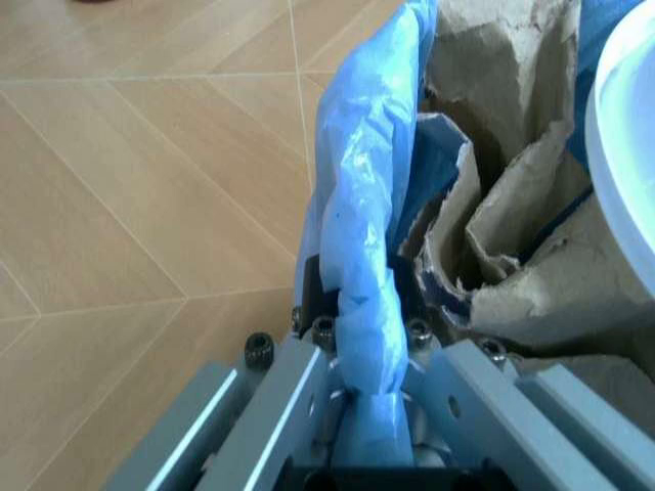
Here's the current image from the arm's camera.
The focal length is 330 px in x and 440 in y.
How far into the scene is pixel [17, 181], counting from the camera (centimetres)? Format: JSON
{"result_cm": 55.2}

How far into the scene is pixel [140, 29], counting from the camera (centimetres)? Format: JSON
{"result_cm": 74.9}

How far into the scene is pixel [93, 434], counting from the camera (centimetres)? Format: JSON
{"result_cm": 41.0}

How far into the scene is pixel [66, 342], counting from the camera (centimetres)? Format: JSON
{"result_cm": 45.2}

